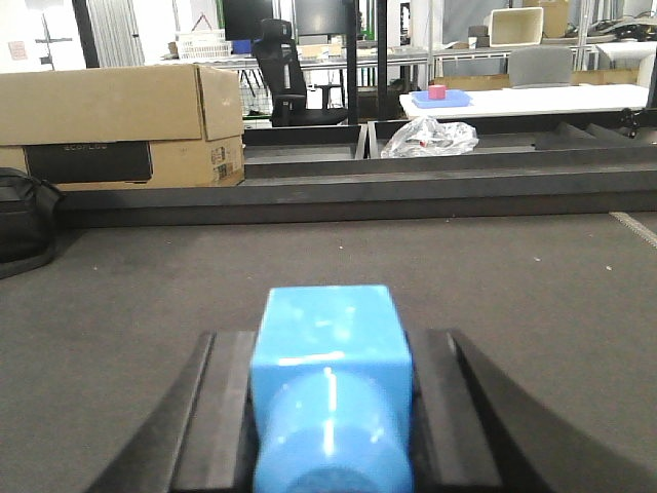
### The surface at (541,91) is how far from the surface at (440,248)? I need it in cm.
166

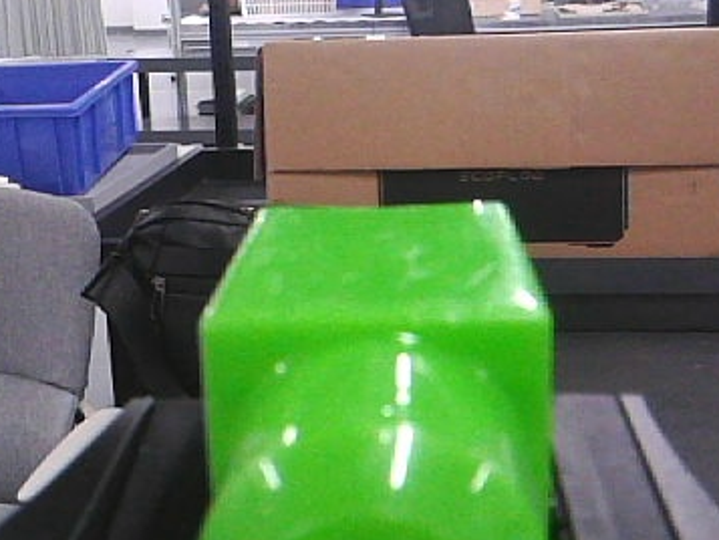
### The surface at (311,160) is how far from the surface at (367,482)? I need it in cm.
88

